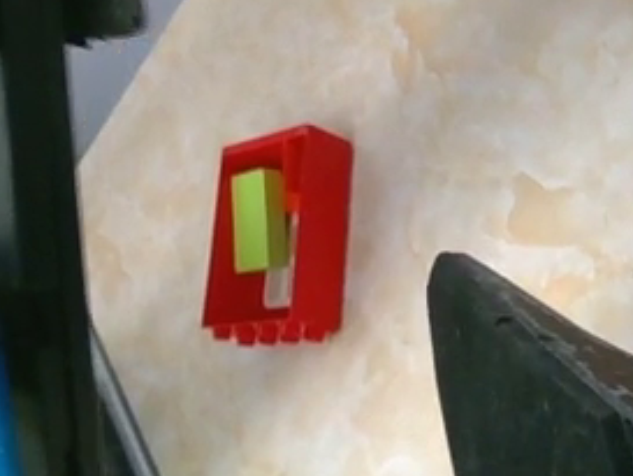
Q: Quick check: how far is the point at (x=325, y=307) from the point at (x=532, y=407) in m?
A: 0.370 metres.
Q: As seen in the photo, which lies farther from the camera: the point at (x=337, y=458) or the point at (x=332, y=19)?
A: The point at (x=332, y=19).
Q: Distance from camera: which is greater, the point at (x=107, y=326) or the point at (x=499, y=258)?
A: The point at (x=107, y=326).
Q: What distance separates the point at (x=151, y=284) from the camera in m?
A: 0.598 metres.
